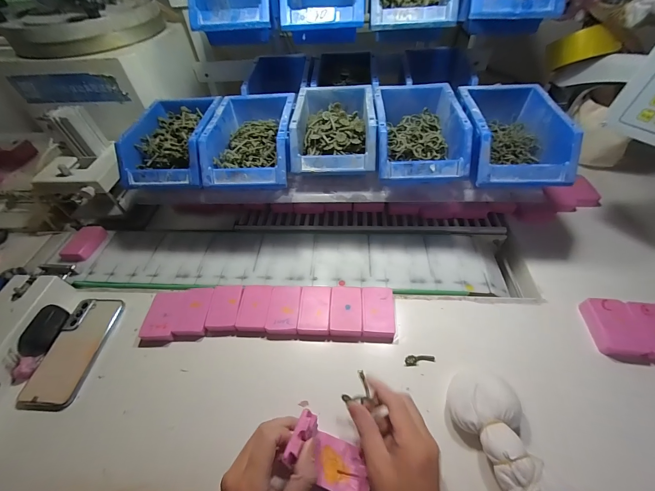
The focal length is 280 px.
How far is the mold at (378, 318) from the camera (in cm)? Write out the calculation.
Edge pixels: (378, 287), (379, 342)
True size across the line of sight ≈ 7.9 cm
Size in the image = √((379 − 378)² + (342 − 287)²) = 55 px
Distance = focal length × true size / size in the image = 280 × 7.9 / 55 = 40.2 cm
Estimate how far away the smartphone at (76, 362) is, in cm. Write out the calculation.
Edge pixels: (109, 300), (37, 410)
True size across the line of sight ≈ 18.7 cm
Size in the image = √((109 − 37)² + (410 − 300)²) = 131 px
Distance = focal length × true size / size in the image = 280 × 18.7 / 131 = 40.0 cm
